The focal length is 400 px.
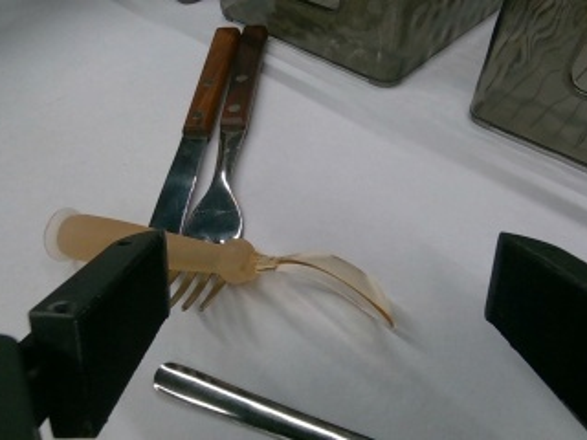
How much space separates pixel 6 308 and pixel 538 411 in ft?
0.591

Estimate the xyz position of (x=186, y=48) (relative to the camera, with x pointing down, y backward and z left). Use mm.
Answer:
(-113, -260, 71)

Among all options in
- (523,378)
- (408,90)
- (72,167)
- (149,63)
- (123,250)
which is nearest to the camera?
(123,250)

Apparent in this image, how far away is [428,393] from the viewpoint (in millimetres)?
119

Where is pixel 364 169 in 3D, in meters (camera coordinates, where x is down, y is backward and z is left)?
(-0.023, -0.179, -0.032)

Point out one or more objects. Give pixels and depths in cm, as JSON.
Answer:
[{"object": "plastic spoon", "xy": [211, 255], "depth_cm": 13.4}]

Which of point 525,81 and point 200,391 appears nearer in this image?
point 200,391

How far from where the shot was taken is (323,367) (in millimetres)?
125

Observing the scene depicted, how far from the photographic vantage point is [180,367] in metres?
0.127

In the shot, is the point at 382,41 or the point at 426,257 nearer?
the point at 426,257

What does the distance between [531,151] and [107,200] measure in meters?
0.191

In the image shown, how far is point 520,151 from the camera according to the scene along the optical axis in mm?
181

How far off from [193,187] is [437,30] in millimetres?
157

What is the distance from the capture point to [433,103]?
8.11 inches

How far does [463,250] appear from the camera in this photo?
0.491ft

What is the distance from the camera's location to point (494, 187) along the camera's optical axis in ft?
0.552

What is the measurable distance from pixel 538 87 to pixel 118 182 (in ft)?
0.613

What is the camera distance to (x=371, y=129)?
0.197 m
